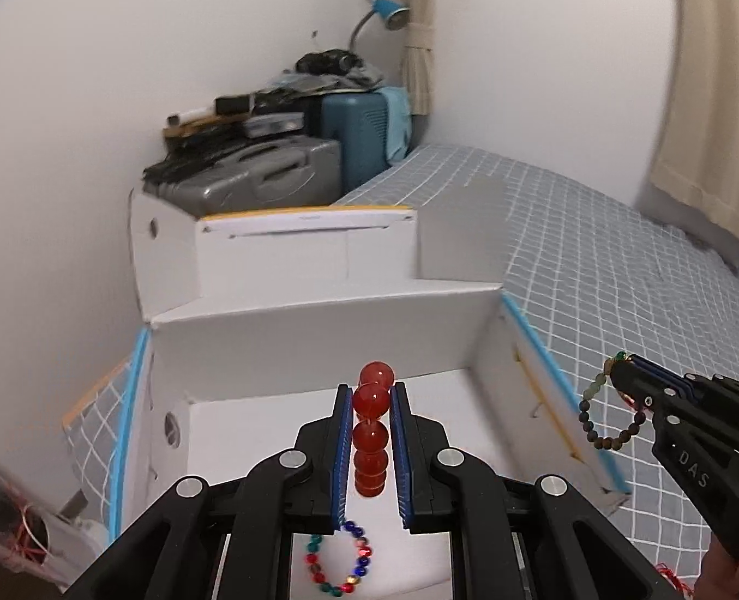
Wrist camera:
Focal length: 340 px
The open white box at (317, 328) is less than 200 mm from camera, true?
Nope
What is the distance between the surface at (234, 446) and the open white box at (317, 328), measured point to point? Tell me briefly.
Around 146 mm.
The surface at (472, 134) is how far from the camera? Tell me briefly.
Depth: 1094 mm.
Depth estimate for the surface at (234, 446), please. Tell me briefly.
Estimated at 288 mm.
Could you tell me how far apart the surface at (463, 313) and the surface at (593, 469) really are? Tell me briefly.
About 194 mm apart.
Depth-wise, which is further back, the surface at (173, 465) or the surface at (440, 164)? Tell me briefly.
The surface at (440, 164) lies farther out.
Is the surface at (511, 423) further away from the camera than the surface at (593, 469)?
Yep
